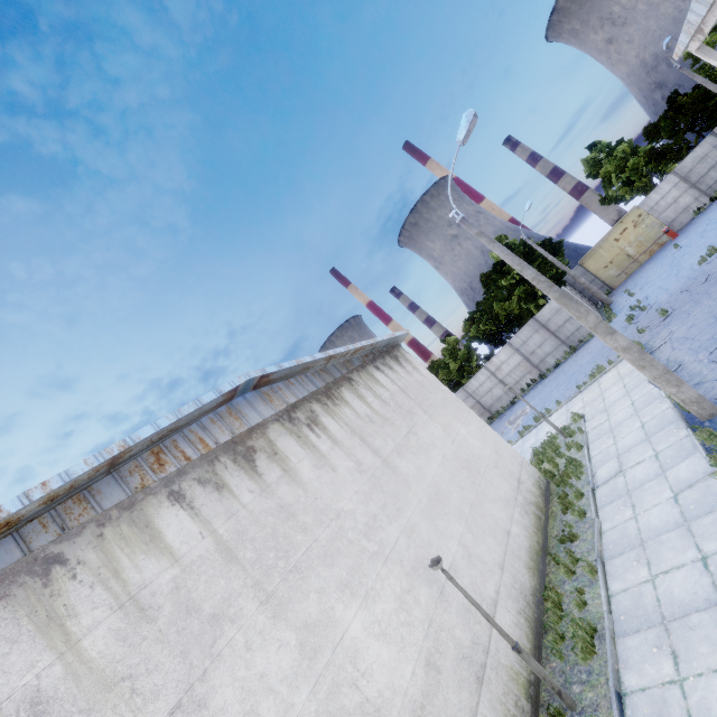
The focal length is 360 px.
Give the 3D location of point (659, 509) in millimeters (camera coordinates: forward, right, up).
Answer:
(8391, 7040, -3527)

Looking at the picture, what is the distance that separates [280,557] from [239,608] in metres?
1.04

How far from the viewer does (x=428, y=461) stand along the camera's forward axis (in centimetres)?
1067

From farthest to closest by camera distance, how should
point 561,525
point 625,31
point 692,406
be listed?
point 625,31 > point 561,525 > point 692,406

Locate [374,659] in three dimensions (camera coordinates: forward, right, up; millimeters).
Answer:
(6051, 274, -5077)

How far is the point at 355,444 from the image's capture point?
952 cm

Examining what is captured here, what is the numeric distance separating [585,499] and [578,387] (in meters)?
9.37

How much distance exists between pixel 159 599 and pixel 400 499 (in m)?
5.48

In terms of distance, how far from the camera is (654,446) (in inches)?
406

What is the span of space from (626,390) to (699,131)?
31.4 m

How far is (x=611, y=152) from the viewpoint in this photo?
4047 centimetres

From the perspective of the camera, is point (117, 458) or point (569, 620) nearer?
point (117, 458)

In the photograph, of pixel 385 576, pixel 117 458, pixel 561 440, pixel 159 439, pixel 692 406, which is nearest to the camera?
pixel 117 458

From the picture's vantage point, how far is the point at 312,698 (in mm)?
5230

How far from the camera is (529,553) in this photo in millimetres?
10102

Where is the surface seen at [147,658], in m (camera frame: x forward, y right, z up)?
(4.63, -2.73, -3.87)

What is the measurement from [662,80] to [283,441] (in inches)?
4389

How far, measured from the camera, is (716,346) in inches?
458

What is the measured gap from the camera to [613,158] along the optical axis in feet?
119

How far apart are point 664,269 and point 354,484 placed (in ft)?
88.2

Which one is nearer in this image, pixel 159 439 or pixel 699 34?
pixel 159 439

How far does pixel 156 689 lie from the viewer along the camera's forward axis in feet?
14.7

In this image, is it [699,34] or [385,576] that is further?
[699,34]
